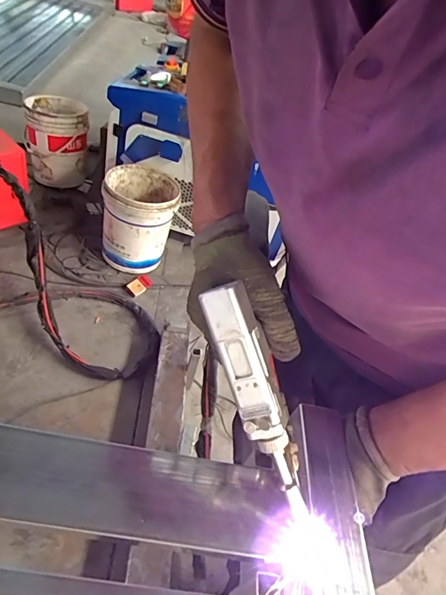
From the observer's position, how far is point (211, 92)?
414 millimetres

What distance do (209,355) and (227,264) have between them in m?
0.70

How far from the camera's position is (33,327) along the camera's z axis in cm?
142.2

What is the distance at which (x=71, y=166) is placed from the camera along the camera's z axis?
209.4 centimetres

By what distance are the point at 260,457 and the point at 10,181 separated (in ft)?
4.48

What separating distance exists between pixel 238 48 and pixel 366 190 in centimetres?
15.2

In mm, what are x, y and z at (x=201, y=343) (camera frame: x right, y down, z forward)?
(-80, 169, 1487)

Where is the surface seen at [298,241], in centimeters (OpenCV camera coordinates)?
(6.7, -4.9, 35.9)

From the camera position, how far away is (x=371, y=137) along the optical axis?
8.94 inches

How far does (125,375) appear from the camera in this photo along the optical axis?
1373 mm

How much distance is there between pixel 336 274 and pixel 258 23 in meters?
0.19

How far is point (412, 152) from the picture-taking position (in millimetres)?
209

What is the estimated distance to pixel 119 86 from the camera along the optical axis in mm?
1552

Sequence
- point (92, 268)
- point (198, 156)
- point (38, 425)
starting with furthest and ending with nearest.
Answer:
point (92, 268) > point (38, 425) > point (198, 156)

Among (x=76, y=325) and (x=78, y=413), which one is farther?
(x=76, y=325)

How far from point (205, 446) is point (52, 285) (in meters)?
0.86

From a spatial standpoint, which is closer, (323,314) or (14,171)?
(323,314)

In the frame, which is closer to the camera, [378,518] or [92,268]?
[378,518]

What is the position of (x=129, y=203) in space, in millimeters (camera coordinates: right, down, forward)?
(-352, -353, 1492)

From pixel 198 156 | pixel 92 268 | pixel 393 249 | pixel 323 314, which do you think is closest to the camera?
pixel 393 249

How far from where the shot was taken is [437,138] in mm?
195

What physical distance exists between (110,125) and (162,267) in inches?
24.82

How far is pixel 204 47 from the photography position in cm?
41.4
